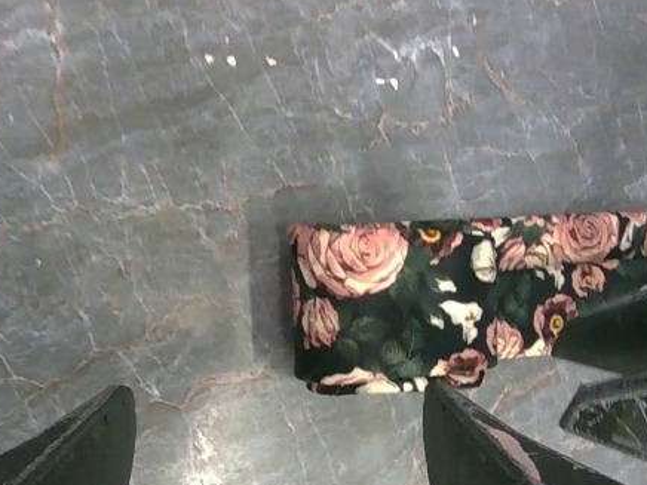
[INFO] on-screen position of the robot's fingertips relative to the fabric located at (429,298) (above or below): below
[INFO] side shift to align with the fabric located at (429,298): right: 4.4 centimetres
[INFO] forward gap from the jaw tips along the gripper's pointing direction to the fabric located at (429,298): 4.1 centimetres
